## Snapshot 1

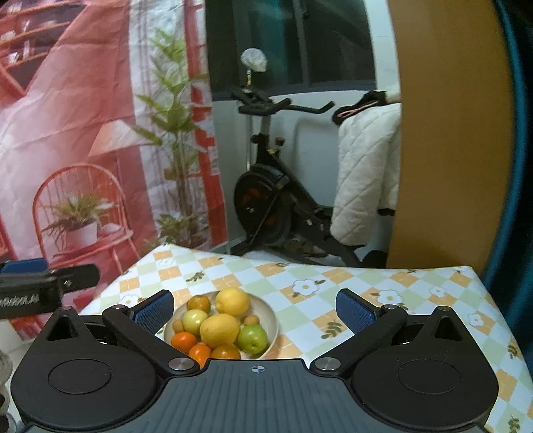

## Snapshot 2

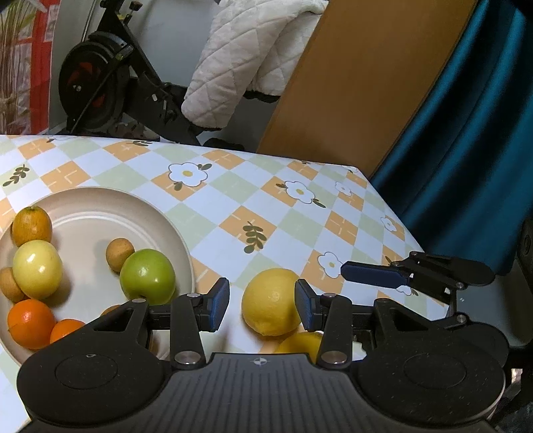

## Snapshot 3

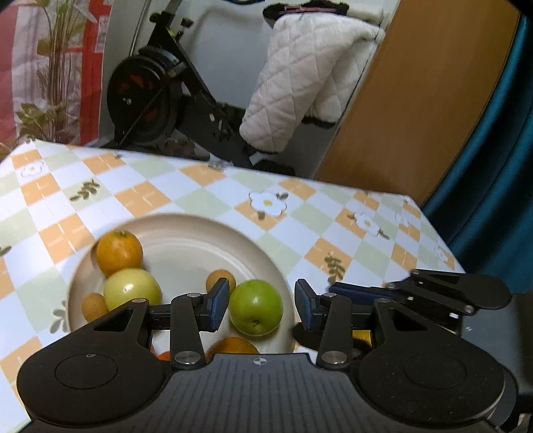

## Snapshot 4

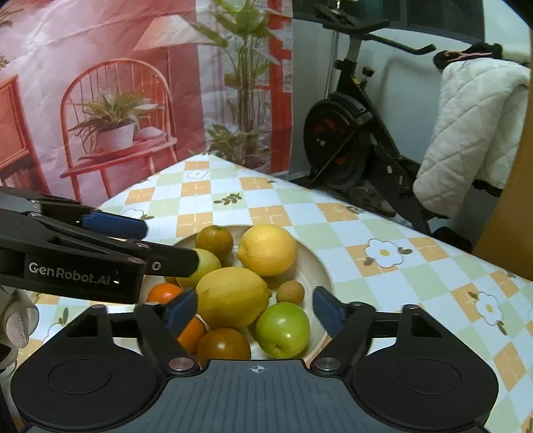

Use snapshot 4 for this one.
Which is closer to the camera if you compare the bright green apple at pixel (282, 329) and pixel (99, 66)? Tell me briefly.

Pretty sure it's the bright green apple at pixel (282, 329).

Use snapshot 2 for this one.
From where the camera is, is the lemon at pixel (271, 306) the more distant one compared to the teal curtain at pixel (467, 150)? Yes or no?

no

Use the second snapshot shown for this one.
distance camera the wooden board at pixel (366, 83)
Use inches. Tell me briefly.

It's roughly 18.6 in from the lens.

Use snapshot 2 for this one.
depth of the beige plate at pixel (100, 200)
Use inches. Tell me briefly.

It's about 8.5 in away.

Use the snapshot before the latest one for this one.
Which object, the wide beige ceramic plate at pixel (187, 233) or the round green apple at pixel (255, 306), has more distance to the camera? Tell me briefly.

the wide beige ceramic plate

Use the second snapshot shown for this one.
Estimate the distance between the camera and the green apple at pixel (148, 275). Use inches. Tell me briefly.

Roughly 6.4 in from the viewpoint.

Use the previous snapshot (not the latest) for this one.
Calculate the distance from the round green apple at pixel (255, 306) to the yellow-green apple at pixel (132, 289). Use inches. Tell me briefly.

Somewhere around 3.6 in.

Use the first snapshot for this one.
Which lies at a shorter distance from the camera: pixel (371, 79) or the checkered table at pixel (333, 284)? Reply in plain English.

The checkered table at pixel (333, 284), by the look of it.

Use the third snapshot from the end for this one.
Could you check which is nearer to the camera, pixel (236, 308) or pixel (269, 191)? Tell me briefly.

Going with pixel (236, 308).

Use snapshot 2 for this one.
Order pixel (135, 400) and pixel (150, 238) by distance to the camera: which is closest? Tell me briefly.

The closer one is pixel (135, 400).

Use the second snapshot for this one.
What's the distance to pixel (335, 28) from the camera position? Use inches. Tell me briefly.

Roughly 15.7 in from the viewpoint.

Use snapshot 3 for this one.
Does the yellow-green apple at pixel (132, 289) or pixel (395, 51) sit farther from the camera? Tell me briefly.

I'd go with pixel (395, 51).

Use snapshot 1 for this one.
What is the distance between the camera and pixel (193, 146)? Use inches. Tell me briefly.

Around 42.7 in.

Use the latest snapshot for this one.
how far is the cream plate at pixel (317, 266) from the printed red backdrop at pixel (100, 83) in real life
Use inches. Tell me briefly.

The distance is about 33.5 in.

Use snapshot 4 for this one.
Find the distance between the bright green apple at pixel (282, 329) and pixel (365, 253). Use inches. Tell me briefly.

They're about 7.1 in apart.

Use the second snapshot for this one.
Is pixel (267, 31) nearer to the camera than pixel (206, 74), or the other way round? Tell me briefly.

That would be pixel (267, 31).

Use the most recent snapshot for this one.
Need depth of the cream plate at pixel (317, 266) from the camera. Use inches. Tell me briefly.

Its depth is about 10.2 in.

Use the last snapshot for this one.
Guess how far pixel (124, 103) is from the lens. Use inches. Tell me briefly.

26.6 in or so.

